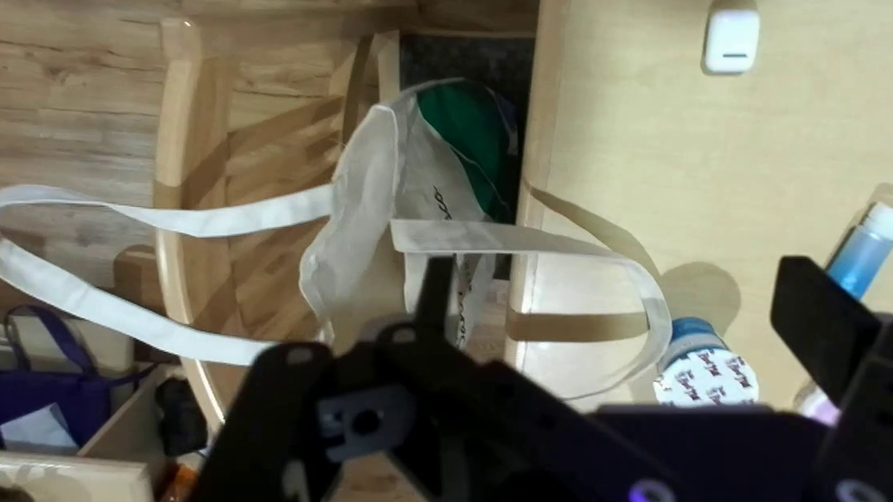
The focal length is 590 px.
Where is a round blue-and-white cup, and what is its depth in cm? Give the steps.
Pixel: (706, 380)
Opposite edges: (660, 362), (746, 362)
Apparent size = 746 − 660 = 86 px
Physical size ≈ 8.3 cm
Depth = focal length × physical size / apparent size = 590 × 8.3 / 86 = 56.9 cm
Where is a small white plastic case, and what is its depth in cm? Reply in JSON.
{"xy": [732, 39], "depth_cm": 51.4}
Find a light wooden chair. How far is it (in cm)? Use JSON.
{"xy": [176, 172], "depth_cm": 51.2}
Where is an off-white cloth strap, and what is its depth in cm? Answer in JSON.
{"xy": [545, 239], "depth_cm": 59.4}
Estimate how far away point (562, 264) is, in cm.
62.1
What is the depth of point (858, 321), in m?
0.126
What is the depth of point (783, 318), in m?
0.156
